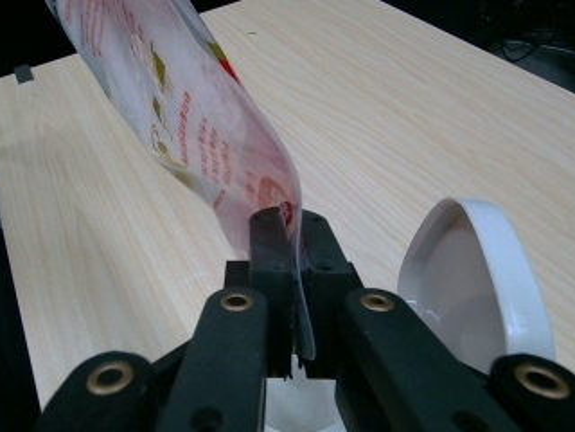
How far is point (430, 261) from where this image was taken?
0.541 feet

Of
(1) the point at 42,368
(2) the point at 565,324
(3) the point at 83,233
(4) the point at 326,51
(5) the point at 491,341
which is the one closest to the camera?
(5) the point at 491,341

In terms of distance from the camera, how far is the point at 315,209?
35.6 cm

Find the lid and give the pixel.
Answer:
[471, 278]

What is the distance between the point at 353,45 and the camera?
53.7 centimetres

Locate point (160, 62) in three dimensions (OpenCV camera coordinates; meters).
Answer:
(-0.049, -0.059, 0.146)

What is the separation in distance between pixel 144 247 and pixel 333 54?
35.9cm

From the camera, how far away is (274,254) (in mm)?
89

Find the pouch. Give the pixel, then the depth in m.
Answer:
[185,116], 0.157 m

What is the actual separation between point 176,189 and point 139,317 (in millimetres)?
131

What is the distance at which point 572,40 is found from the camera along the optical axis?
1.658 meters

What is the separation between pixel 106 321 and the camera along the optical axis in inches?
11.22

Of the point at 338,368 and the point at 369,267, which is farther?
the point at 369,267

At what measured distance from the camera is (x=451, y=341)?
0.142 metres

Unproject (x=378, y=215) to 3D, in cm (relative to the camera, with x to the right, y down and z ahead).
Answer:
(7.9, -0.1, 35.4)

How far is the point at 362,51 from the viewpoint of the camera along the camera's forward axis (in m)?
0.528

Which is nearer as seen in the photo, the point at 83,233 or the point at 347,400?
the point at 347,400

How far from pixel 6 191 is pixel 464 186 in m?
0.447

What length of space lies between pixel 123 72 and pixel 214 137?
0.058 meters
